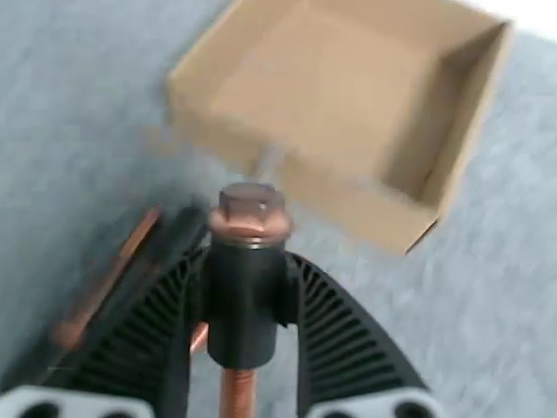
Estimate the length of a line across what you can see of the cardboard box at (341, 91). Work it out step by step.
Actual size ~ 15.0 cm
Edge pixels: (204, 34), (470, 146)
Apparent size = sqrt((470 - 204)**2 + (146 - 34)**2) = 289 px
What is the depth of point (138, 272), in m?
0.234
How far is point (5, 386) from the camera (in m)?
0.204
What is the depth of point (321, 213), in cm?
25.8
